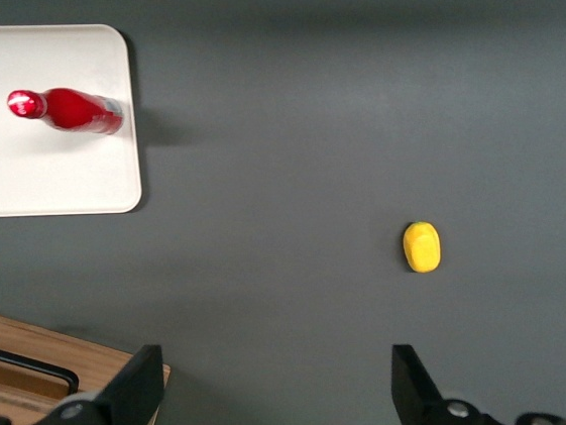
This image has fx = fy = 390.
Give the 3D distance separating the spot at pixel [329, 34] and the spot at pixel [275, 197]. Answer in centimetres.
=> 24.9
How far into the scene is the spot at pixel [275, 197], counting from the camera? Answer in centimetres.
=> 60.1
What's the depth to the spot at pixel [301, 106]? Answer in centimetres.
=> 57.7
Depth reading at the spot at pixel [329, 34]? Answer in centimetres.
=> 56.0
